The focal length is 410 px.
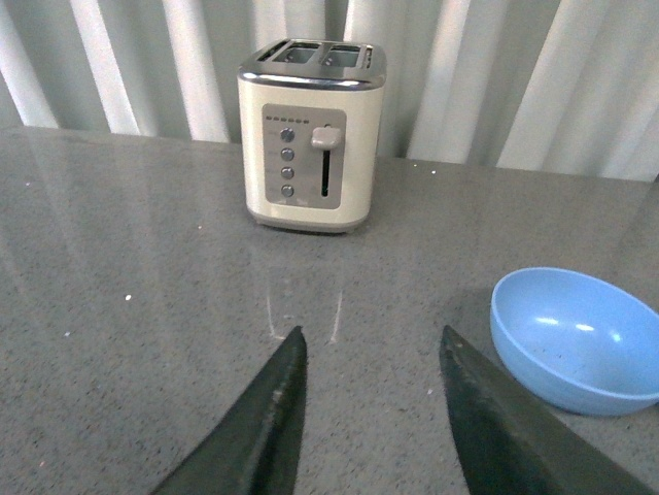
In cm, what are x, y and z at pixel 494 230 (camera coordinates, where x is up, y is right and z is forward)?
(3.0, 21.4, 52.9)

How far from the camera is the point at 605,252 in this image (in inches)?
19.73

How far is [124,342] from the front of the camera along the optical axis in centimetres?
34.3

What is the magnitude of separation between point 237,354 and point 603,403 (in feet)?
0.870

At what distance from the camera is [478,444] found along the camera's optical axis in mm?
78

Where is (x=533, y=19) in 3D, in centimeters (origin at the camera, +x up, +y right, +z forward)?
(33.8, 29.6, 58.7)

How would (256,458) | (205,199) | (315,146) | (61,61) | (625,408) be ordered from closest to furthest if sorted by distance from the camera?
(256,458)
(625,408)
(315,146)
(205,199)
(61,61)

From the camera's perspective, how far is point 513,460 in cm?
6.7

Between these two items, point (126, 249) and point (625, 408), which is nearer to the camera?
point (625, 408)

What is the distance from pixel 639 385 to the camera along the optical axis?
0.297 metres

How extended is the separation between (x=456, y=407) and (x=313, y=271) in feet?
1.158

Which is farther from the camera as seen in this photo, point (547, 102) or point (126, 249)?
point (547, 102)

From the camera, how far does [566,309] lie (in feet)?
1.198

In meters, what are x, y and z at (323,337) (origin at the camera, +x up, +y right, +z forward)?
(-0.073, -0.005, 0.359)

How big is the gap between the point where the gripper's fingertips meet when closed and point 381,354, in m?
0.255

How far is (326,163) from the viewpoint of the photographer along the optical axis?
1.410 feet

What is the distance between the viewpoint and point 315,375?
325 mm

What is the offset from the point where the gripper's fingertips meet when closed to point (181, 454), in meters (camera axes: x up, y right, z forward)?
(-0.110, -0.105, 0.165)

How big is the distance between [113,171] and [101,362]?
15.53 inches

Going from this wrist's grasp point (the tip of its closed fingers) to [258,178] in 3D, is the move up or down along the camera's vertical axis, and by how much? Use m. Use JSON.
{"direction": "up", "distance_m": 0.103}

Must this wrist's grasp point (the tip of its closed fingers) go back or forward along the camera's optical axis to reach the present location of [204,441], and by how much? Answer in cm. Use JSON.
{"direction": "back", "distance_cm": 3.8}

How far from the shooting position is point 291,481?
0.088 metres

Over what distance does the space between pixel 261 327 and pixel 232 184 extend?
30.1 centimetres

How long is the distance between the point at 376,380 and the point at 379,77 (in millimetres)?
286

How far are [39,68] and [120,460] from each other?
0.736m

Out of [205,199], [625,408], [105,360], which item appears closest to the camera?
[625,408]

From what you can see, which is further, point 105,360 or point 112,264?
point 112,264
